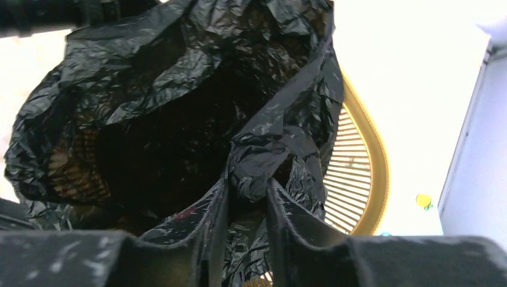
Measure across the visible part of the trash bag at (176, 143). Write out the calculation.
Physical size ≈ 21.3 cm
Endpoints: (10, 143), (332, 143)
Size in the image = 332 - 10 = 322 px
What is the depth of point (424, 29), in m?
0.59
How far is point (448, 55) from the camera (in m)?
0.60
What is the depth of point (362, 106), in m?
0.21
